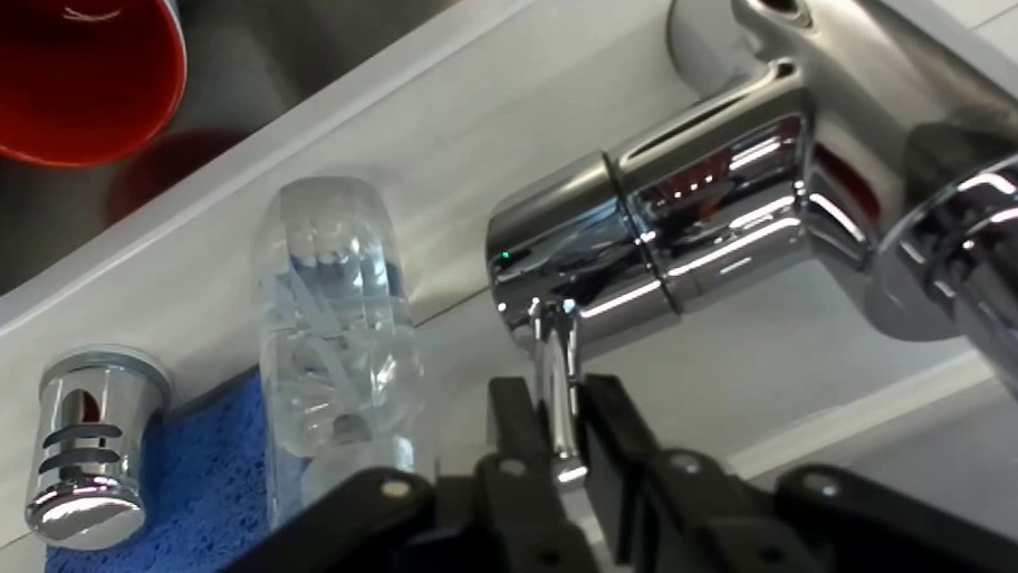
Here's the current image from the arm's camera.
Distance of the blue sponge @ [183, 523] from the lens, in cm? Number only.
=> 27.1
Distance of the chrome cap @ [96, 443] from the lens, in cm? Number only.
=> 26.5
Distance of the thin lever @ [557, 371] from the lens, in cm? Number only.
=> 17.2
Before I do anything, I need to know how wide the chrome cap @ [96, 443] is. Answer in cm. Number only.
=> 3.5
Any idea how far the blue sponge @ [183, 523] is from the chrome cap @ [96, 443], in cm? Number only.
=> 3.8
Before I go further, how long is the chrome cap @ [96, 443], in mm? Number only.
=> 69
